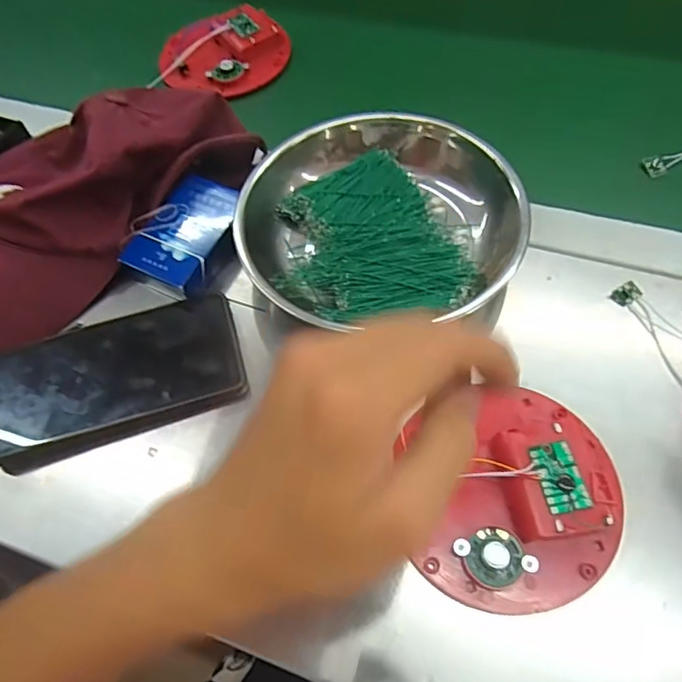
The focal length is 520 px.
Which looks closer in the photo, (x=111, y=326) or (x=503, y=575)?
(x=503, y=575)

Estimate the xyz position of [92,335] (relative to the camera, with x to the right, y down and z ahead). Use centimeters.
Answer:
(-16.5, -0.4, 34.2)

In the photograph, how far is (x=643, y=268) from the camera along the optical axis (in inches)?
14.29

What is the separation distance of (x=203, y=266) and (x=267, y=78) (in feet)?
0.781

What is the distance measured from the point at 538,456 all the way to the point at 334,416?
16.4 centimetres

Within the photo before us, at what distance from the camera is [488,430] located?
30.0 centimetres

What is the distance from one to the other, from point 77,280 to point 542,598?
35.4cm

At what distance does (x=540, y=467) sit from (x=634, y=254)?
187 millimetres

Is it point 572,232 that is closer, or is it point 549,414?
point 549,414

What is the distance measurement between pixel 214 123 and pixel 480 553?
36.7 centimetres

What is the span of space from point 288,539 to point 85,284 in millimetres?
286

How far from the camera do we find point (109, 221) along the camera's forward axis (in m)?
0.362

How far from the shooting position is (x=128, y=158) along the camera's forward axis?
1.144 feet

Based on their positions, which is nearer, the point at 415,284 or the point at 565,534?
the point at 565,534

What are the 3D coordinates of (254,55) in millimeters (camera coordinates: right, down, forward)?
(-80, -262, 492)

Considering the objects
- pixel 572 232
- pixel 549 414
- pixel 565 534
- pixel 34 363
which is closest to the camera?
pixel 565 534

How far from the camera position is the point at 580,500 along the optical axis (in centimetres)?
26.1

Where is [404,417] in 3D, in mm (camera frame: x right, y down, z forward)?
(20, 24, 164)

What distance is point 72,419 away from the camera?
1.025 feet

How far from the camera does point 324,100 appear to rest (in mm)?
672

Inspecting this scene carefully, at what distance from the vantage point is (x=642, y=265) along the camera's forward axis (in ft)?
1.198

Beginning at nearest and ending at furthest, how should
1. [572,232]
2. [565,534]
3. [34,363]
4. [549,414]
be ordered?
[565,534]
[549,414]
[34,363]
[572,232]

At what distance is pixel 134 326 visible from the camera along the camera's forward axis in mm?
344
